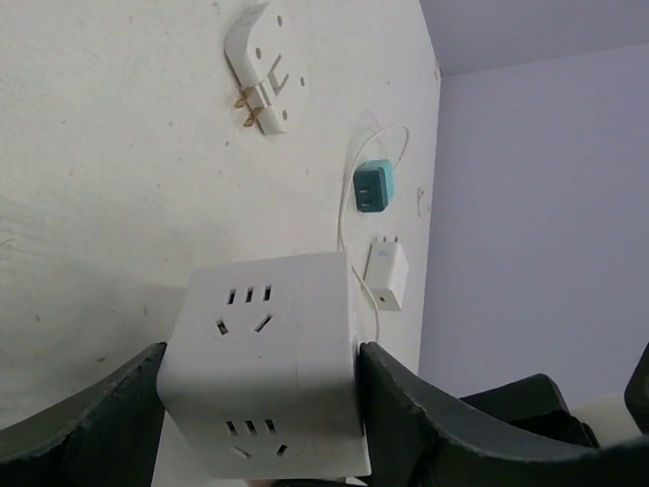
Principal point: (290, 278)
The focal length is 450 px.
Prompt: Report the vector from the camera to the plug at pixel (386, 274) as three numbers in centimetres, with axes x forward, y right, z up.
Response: (44.9, 9.6, 0.3)

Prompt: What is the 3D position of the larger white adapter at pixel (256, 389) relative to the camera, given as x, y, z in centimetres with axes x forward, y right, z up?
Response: (12.3, -1.0, -3.1)

